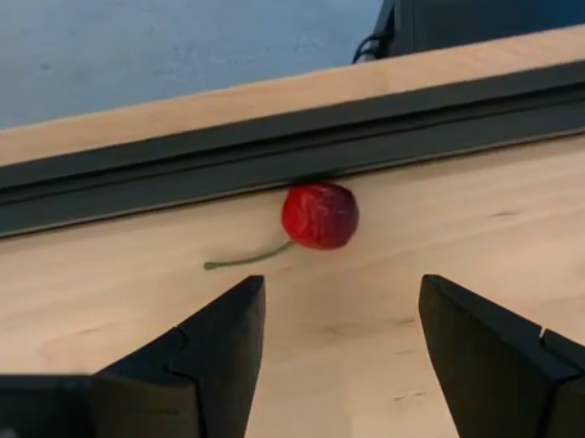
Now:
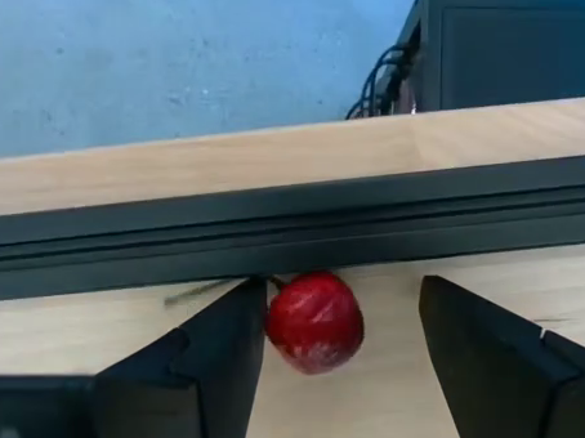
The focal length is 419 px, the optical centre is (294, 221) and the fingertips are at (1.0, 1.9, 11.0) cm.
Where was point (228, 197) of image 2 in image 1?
[233, 127]
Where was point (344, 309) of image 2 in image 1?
[345, 204]
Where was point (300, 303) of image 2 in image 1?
[305, 202]
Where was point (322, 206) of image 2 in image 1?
[315, 127]
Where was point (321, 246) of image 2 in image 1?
[317, 159]
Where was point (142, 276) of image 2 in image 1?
[161, 199]
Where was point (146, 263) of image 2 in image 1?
[161, 186]
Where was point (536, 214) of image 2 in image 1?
[488, 121]
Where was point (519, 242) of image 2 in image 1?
[479, 146]
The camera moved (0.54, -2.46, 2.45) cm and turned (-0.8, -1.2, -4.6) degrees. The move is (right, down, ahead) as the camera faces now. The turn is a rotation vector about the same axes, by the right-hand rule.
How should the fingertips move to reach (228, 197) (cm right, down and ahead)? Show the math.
Same point in image 1: (233, 127)
Lens distortion: small
Corrected for the turn = (233, 127) rotated by (0.8, 1.2, 4.6) degrees = (250, 117)
Disparity in y = 117 - 197 = -80 px
Pixels from centre = 117 - 221 = -104 px
Depth = (focal length * move down - pixels from centre * move ahead) / disparity = (419 * (-2.46) - (-104) * 2.45) / (-80) = (-1030.74 - (-254.8)) / (-80) = -775.94 / (-80) = 9.7 cm
Right of the camera = (x - centre x) * depth / focal length = (228 - 294) * 9.7 / 419 = -1.5 cm
Down from the camera = (y - centre y) * depth / focal length = (197 - 221) * 9.7 / 419 = -0.6 cm
Offset = (right, down, depth) - fingertips = (-1.5, -0.6, 9.7) - (1.0, 1.9, 11.0) = (-2.5, -2.5, -1.3) cm
Between the fingers? no
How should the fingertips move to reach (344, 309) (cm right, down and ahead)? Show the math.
Same point in image 1: (345, 204)
Lens distortion: small
Corrected for the turn = (345, 204) rotated by (0.8, 1.2, 4.6) degrees = (355, 203)
Disparity in y = 203 - 309 = -106 px
Pixels from centre = 203 - 221 = -18 px
Depth = (focal length * move down - pixels from centre * move ahead) / disparity = (419 * (-2.46) - (-18) * 2.45) / (-106) = (-1030.74 - (-44.1)) / (-106) = -986.64 / (-106) = 9.3 cm
Right of the camera = (x - centre x) * depth / focal length = (344 - 294) * 9.3 / 419 = 1.1 cm
Down from the camera = (y - centre y) * depth / focal length = (309 - 221) * 9.3 / 419 = 2.0 cm
Offset = (right, down, depth) - fingertips = (1.1, 2.0, 9.3) - (1.0, 1.9, 11.0) = (0.1, 0.1, -1.7) cm
Between the fingers? yes
